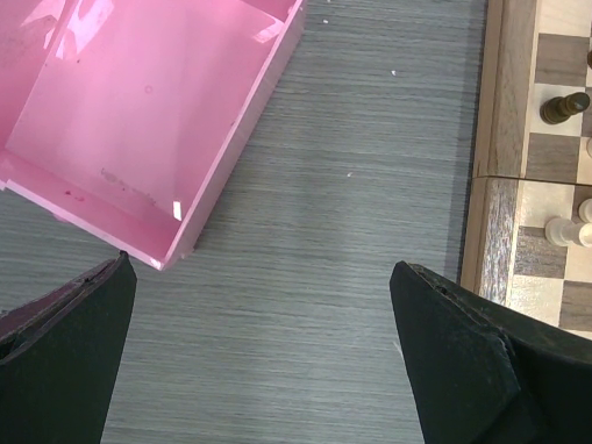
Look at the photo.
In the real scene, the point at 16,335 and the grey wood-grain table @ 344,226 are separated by 0.236 m, point to point.
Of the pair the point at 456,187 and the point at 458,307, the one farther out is the point at 456,187.
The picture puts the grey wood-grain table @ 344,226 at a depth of 0.301 m.
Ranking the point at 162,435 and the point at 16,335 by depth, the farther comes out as the point at 162,435.
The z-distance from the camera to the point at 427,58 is 0.299 m.
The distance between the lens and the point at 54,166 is 0.293 m.
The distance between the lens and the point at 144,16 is 0.291 m.
